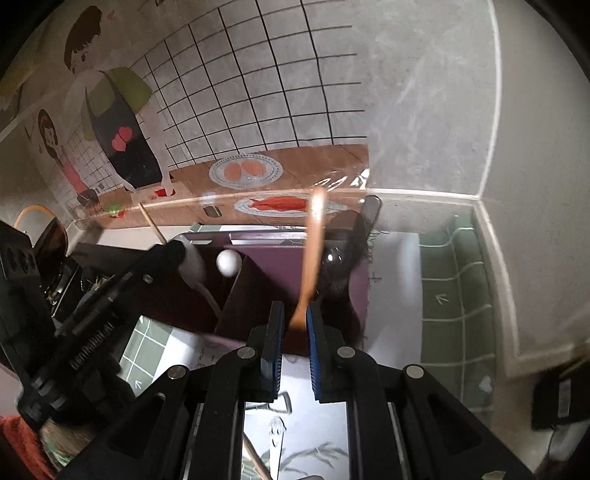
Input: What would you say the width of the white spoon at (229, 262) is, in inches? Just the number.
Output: 0.9
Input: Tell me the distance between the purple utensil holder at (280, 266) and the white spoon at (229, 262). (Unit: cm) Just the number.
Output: 4.1
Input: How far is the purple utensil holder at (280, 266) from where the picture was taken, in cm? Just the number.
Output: 18.1
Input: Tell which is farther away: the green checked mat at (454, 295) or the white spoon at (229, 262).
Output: green checked mat
